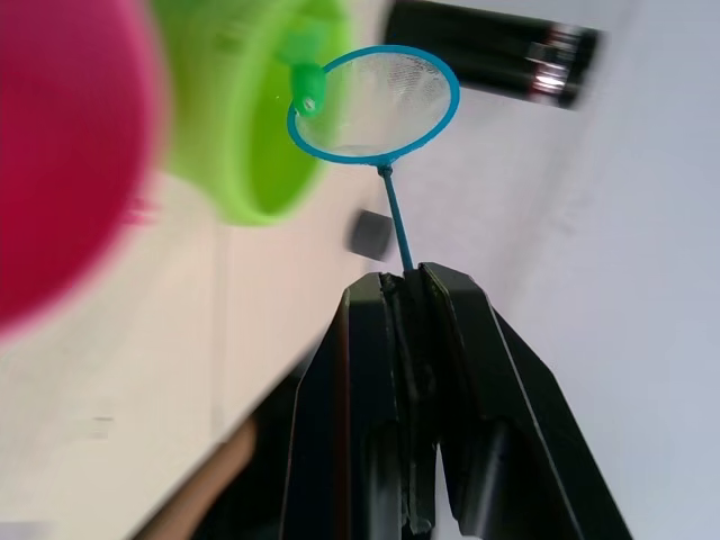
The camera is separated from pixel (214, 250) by two hundred eighty-nine millimetres.
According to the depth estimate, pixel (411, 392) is sixty-four millimetres from the camera.
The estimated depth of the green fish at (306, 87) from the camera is one hundred seventy-seven millimetres.
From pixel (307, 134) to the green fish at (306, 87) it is nineteen millimetres.
